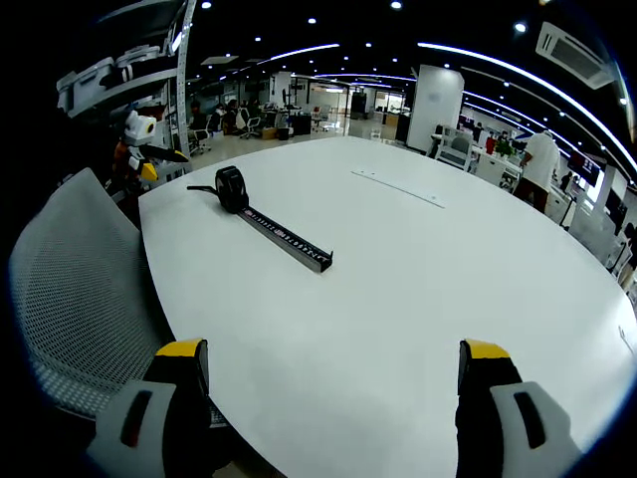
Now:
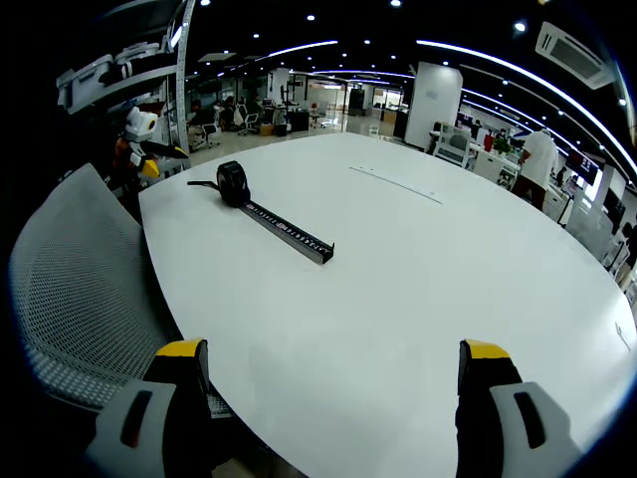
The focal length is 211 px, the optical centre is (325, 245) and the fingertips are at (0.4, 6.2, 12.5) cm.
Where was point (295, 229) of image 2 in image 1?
[293, 236]
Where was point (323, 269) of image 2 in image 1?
[321, 278]
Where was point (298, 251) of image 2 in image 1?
[295, 259]
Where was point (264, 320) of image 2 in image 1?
[261, 328]
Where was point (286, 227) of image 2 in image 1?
[284, 234]
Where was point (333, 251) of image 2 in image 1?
[332, 259]
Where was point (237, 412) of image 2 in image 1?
[232, 423]
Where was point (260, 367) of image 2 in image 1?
[259, 372]
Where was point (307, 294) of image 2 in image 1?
[304, 303]
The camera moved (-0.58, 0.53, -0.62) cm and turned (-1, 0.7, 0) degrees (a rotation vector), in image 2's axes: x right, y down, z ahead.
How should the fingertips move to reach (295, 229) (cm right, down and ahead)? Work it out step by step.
Match in image 1: (293, 236)
Lens distortion: small
With the camera's turn undone = (293, 236) rotated by (1, -0.7, 0) degrees = (290, 232)
Parallax in x = 290 - 295 = -5 px, too small to triangulate
Depth ~ 34.2 cm
Right of the camera ~ -5.0 cm
Down from the camera ~ -2.5 cm
From the fingertips = (right, down, depth) - fingertips = (-5.0, -2.5, 34.2) - (0.4, 6.2, 12.5) = (-5.4, -8.7, 21.7) cm
Would closing now pinch that exact spot? no
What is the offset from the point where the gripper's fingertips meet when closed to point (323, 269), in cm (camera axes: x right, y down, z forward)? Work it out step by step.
Match in image 1: (321, 278)
Lens distortion: small
With the camera's turn undone = (321, 278) rotated by (1, -0.7, 0) degrees = (318, 274)
Parallax in x = 318 - 323 = -5 px, too small to triangulate
Depth ~ 29.7 cm
Right of the camera ~ -0.4 cm
Down from the camera ~ 3.5 cm
From the fingertips = (right, down, depth) - fingertips = (-0.4, 3.5, 29.7) - (0.4, 6.2, 12.5) = (-0.8, -2.7, 17.2) cm
Would closing now pinch that exact spot? no
